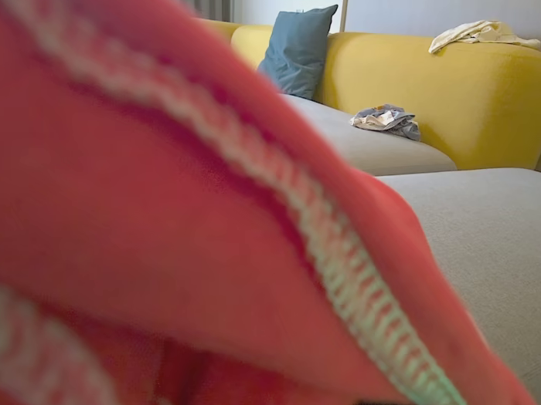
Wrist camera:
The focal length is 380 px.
Question: dist the blue pillow at (298, 48) to the spot at (392, 101)?
Options: 58 centimeters | 38 centimeters
Answer: 58 centimeters

Question: What depth does the camera see the spot at (392, 101) at?
Options: 131 centimeters | 63 centimeters
Answer: 131 centimeters

Question: Is the spot at (430, 54) in excess of 200 centimeters from the lens?
Options: No | Yes
Answer: No

Question: Would you say the blue pillow at (298, 48) sits under 300 centimeters away from the camera?
Options: Yes | No
Answer: Yes

Question: How far is the spot at (502, 179) to the spot at (447, 221)?
Options: 35 centimeters | 64 centimeters
Answer: 35 centimeters

